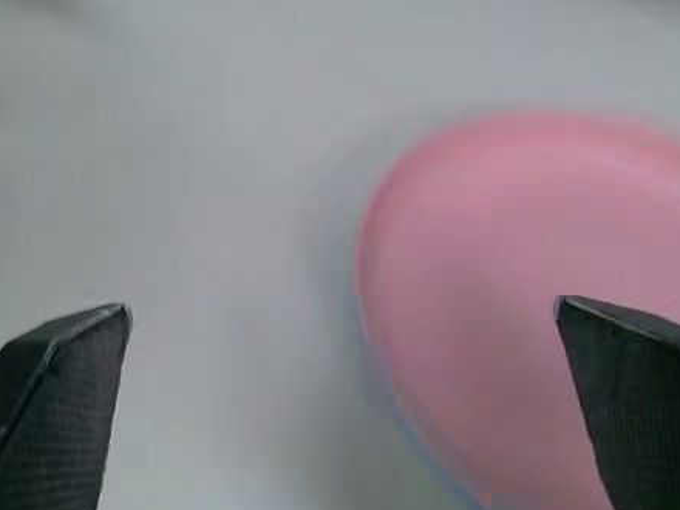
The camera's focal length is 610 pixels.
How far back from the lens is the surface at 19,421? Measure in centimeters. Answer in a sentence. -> The surface at 19,421 sits 6.1 cm from the camera.
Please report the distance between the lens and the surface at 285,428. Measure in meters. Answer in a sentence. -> The range from the camera to the surface at 285,428 is 0.202 m.
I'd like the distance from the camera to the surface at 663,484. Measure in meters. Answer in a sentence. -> Along the camera's viewing axis, the surface at 663,484 is 0.076 m out.
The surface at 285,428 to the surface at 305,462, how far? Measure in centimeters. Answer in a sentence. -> The estimated distance from the surface at 305,462 to the surface at 285,428 is 1.3 cm.
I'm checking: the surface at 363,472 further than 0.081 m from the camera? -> yes
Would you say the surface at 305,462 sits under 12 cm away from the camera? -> no
